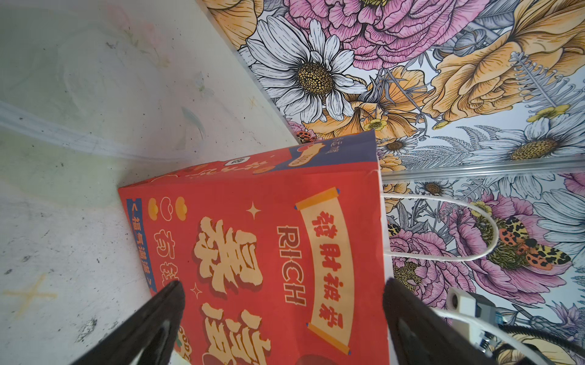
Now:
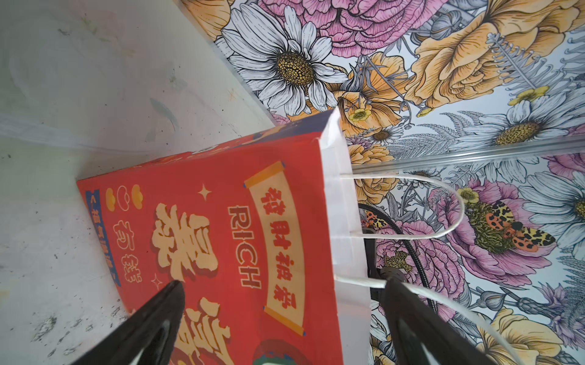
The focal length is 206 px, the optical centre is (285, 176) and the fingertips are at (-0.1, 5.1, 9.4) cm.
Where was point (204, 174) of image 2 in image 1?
[254, 193]
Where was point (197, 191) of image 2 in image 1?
[246, 209]
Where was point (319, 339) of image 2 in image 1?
[365, 359]
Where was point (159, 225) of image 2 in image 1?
[203, 237]
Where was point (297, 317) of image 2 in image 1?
[343, 337]
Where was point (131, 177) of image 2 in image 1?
[176, 190]
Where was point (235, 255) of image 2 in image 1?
[281, 272]
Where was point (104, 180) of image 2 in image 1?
[147, 190]
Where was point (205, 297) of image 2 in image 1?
[247, 310]
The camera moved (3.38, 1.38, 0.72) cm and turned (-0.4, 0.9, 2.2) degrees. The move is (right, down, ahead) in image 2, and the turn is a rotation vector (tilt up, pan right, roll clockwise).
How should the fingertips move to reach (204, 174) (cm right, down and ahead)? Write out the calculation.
Match in image 1: (254, 193)
Lens distortion: small
Corrected for the turn = (254, 193) rotated by (0.4, -0.9, -2.2) degrees = (251, 193)
Shift in x = 251 − 204 = 47 px
Pixels from centre = 251 − 285 = -34 px
Depth = (focal length × move right − pixels from centre × move ahead) ÷ shift = (206 × 3.38 − (-34) × 0.72) ÷ 47 = (696.28 − (-24.48)) ÷ 47 = 720.76 ÷ 47 = 15.3 cm
Right of the camera = (x − centre x) × depth ÷ focal length = (204 − 285) × 15.3 ÷ 206 = -6.0 cm
Down from the camera = (y − centre y) × depth ÷ focal length = (174 − 176) × 15.3 ÷ 206 = -0.1 cm
Offset = (right, down, depth) − fingertips = (-6.0, -0.1, 15.3) − (-0.1, 5.1, 9.4) = (-5.9, -5.2, 5.9) cm
Is that point where the fingertips would close? no
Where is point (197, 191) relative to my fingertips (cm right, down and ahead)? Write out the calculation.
Match in image 1: (246, 209)
Lens distortion: small
Corrected for the turn = (246, 209) rotated by (0.4, -0.9, -2.2) degrees = (244, 209)
Shift in x = 244 − 197 = 47 px
Pixels from centre = 244 − 285 = -41 px
Depth = (focal length × move right − pixels from centre × move ahead) ÷ shift = (206 × 3.38 − (-41) × 0.72) ÷ 47 = (696.28 − (-29.52)) ÷ 47 = 725.8 ÷ 47 = 15.4 cm
Right of the camera = (x − centre x) × depth ÷ focal length = (197 − 285) × 15.4 ÷ 206 = -6.6 cm
Down from the camera = (y − centre y) × depth ÷ focal length = (191 − 176) × 15.4 ÷ 206 = 1.1 cm
Offset = (right, down, depth) − fingertips = (-6.6, 1.1, 15.4) − (-0.1, 5.1, 9.4) = (-6.5, -4.0, 6.0) cm
Is that point where the fingertips would close? no
